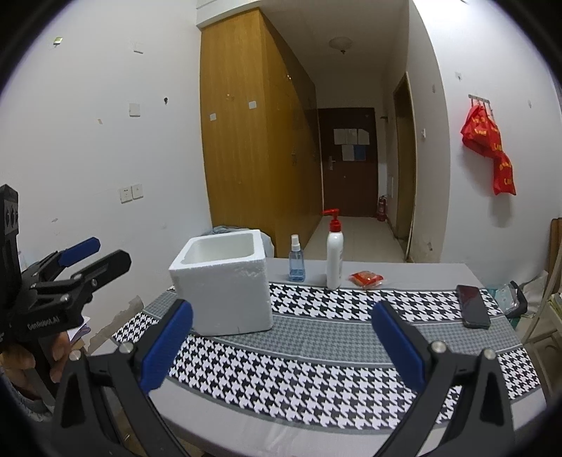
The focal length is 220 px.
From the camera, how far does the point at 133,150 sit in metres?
0.995

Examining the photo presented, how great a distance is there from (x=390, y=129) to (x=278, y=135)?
2184 mm

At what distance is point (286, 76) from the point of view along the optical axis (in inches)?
69.15

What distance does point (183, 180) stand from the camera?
1466 millimetres

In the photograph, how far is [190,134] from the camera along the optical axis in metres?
1.458

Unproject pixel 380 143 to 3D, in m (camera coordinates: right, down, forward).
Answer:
(1.777, -1.719, 3.304)

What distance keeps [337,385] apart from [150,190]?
4.626ft

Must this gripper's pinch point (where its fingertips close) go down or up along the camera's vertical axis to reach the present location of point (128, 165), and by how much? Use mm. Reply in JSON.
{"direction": "up", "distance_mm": 472}

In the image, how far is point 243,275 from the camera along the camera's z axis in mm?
361

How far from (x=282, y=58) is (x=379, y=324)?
2.413 metres

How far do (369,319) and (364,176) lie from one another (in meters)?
3.729

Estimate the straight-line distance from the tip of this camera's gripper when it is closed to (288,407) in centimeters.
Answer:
23.6

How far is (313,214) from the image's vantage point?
3.168 m

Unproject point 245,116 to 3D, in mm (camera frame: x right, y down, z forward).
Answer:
(-272, -921, 1424)

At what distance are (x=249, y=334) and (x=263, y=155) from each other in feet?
4.465

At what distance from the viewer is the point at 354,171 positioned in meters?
3.661

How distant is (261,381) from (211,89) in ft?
6.322

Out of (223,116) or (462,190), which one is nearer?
(462,190)

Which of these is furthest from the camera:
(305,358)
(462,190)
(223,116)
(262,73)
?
(223,116)

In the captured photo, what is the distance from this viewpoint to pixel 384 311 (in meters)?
0.094

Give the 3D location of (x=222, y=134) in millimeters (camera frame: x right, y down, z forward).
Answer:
(-473, -830, 1530)

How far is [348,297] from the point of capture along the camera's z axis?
491 millimetres

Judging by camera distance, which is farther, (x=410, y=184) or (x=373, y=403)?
(x=410, y=184)

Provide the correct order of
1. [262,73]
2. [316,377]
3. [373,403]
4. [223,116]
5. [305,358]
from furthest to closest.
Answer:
[223,116] > [262,73] > [305,358] > [316,377] > [373,403]

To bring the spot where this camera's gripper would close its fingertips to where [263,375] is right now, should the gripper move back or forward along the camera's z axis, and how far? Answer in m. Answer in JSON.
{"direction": "forward", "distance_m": 0.174}

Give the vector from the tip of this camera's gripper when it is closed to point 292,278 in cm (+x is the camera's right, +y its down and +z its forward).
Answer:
(2.9, 7.3, 45.8)

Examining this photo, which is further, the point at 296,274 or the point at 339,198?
the point at 339,198
